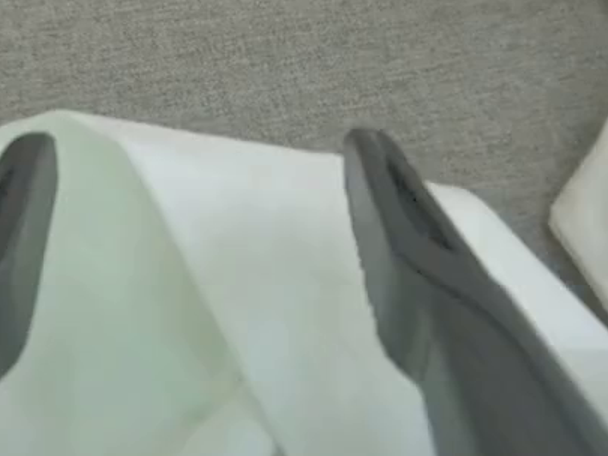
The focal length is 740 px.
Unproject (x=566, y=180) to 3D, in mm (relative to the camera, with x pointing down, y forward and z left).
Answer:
(-11, 166, -55)

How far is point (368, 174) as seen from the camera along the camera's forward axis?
0.322 ft

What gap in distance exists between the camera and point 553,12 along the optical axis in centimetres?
17.9

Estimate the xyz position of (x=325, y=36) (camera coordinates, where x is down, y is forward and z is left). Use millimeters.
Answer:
(-43, 165, -5)

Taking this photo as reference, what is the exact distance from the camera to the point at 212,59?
15.8 cm

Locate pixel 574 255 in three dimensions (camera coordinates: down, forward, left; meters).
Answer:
(0.005, 0.162, -0.054)

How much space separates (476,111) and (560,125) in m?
0.02

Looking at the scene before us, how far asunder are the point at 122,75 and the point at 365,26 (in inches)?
2.25

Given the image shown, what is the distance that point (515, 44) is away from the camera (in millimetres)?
174

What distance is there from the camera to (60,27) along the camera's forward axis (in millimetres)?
153

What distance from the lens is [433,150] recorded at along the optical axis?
16.2 centimetres

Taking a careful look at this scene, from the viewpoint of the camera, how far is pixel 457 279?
84 millimetres

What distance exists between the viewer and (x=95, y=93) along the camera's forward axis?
0.15 m

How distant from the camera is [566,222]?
0.532 feet

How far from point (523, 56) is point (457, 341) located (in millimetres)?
113
